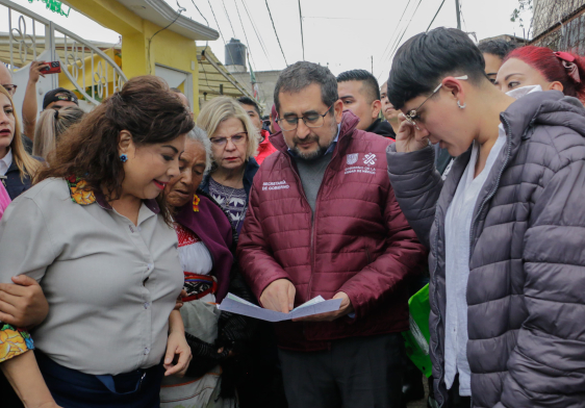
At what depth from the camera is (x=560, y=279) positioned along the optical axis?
3.76 feet

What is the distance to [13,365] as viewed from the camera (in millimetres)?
1417

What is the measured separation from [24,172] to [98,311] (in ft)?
5.33

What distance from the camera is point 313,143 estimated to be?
7.75ft

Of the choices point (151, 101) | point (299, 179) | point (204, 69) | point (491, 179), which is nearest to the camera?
point (491, 179)

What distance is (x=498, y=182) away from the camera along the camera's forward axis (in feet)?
4.34

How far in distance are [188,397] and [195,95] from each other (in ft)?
31.1

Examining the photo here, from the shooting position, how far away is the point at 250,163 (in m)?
3.13

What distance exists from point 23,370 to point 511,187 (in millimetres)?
1584

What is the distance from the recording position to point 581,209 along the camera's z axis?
3.79ft

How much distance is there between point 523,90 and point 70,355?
1.85m

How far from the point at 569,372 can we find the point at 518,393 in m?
0.14

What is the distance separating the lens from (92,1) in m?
6.75

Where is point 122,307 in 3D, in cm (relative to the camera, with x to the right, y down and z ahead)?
(-60, 36, 160)

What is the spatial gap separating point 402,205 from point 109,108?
129 centimetres

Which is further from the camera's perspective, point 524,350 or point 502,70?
point 502,70

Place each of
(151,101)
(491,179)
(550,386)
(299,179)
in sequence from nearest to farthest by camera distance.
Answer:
1. (550,386)
2. (491,179)
3. (151,101)
4. (299,179)

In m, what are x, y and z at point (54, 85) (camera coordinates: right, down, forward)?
(-2.95, -1.47, 5.62)

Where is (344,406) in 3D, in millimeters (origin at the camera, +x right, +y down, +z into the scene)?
(256, 1004, 2264)

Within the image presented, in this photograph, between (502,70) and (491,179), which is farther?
(502,70)

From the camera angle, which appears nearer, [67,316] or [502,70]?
[67,316]

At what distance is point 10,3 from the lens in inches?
187

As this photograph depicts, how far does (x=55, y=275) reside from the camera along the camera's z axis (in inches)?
59.4
